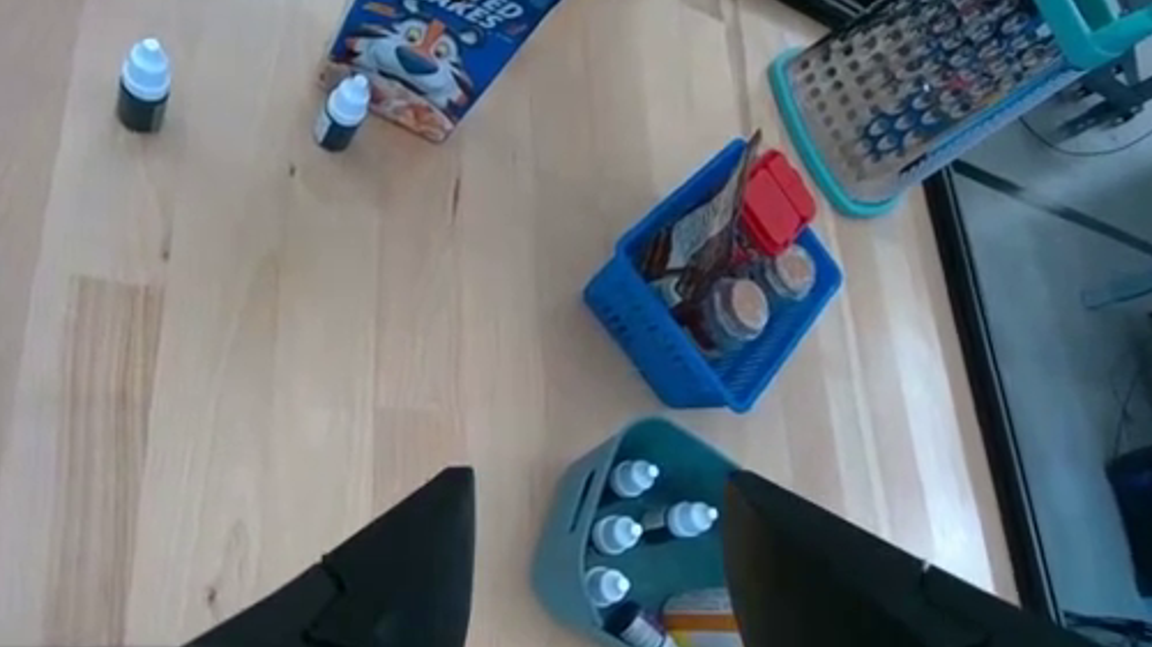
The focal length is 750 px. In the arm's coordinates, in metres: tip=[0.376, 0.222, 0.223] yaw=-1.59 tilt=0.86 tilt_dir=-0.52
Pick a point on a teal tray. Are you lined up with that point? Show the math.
Teal tray: at (673, 567)
Where the gripper would land if it went straight down: (277, 605)
Offset right in the picture ≈ 0.209 m
Offset up in the picture ≈ 0.028 m
Picture right, in the arm's axes = (cos(yaw), sin(yaw)) = (cos(-1.59), sin(-1.59)) = (-0.019, -1.000)
Picture up, in the arm's axes = (-sin(yaw), cos(yaw)) = (1.000, -0.019)
Move = offset right × picture right + offset up × picture up = 0.209 × (-0.019, -1.000) + 0.028 × (1.000, -0.019) = (0.024, -0.210) m
Target = tip + move = (0.376, 0.222) + (0.024, -0.210) = (0.400, 0.012) m
Distance to move = √(0.024² + (-0.210)²) = 0.211 m
Lined up (within 0.02 m)? 0.211 ≥ 0.02, so no
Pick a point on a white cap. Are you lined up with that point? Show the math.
White cap: at (148, 61)
Where the gripper would land if it went straight down: (277, 605)
Offset right in the picture ≈ -0.085 m
Offset up in the picture ≈ 0.205 m
Picture right, in the arm's axes = (cos(yaw), sin(yaw)) = (cos(-1.59), sin(-1.59)) = (-0.019, -1.000)
Picture up, in the arm's axes = (-sin(yaw), cos(yaw)) = (1.000, -0.019)
Move = offset right × picture right + offset up × picture up = -0.085 × (-0.019, -1.000) + 0.205 × (1.000, -0.019) = (0.207, 0.081) m
Target = tip + move = (0.376, 0.222) + (0.207, 0.081) = (0.583, 0.303) m
Distance to move = √(0.207² + 0.081²) = 0.222 m
Lined up (within 0.02 m)? 0.222 ≥ 0.02, so no
